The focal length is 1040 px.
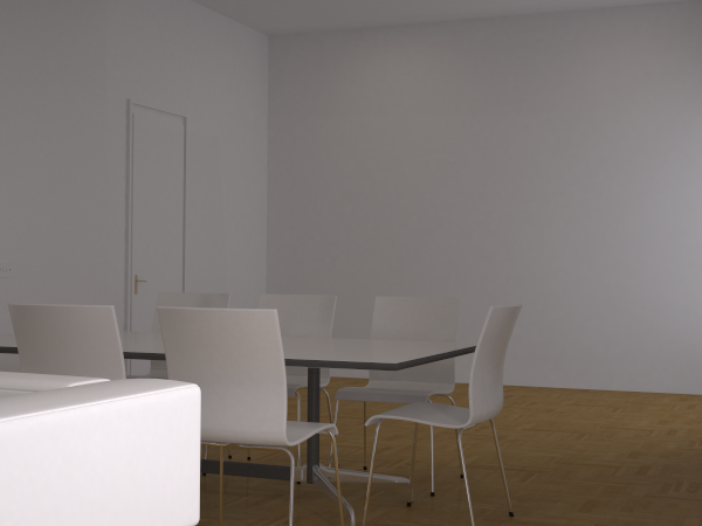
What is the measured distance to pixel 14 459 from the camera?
4.72 ft

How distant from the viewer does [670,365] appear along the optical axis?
360 inches

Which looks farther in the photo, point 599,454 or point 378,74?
point 378,74

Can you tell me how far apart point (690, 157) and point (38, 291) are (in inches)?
221

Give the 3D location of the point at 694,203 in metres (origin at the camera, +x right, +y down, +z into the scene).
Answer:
(3.04, -0.52, 9.09)

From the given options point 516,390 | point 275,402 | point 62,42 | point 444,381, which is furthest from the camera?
point 516,390

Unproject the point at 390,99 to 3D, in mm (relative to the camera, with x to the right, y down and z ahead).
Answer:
(389, -1614, 10249)

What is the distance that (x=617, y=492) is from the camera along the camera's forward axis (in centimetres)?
497

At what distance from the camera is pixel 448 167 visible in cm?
1000

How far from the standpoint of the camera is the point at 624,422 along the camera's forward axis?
7325mm

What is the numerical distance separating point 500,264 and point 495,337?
226 inches

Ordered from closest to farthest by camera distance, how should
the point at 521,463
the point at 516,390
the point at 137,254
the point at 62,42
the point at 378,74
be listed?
the point at 521,463, the point at 62,42, the point at 137,254, the point at 516,390, the point at 378,74

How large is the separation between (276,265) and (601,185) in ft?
11.2

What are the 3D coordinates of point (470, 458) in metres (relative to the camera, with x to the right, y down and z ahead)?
(0.68, 1.11, 5.87)

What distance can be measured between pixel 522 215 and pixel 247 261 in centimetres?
277

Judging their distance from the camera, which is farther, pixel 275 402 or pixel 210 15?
pixel 210 15

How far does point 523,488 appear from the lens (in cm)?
507

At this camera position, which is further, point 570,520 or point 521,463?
point 521,463

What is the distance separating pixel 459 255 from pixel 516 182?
883mm

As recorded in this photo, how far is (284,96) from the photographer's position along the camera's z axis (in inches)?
422

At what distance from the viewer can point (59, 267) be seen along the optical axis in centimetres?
752

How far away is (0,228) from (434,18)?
4.79m

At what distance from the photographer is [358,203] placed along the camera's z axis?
1037cm
